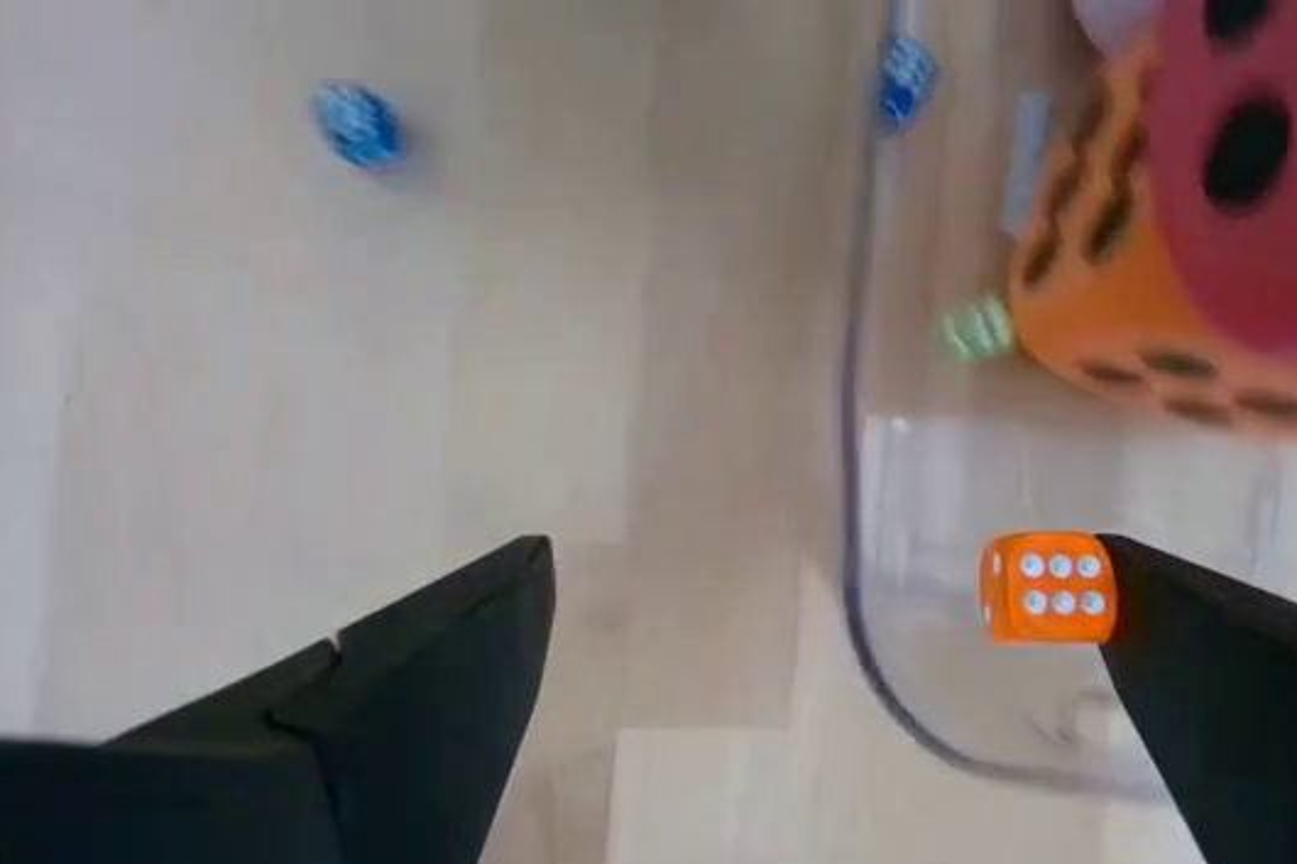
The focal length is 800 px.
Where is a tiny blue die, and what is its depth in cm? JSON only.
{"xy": [353, 113], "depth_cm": 19.5}
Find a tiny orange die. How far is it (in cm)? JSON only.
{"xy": [1048, 586], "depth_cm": 9.8}
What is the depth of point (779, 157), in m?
0.222
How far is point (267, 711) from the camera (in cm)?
6.1
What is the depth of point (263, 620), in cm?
20.0
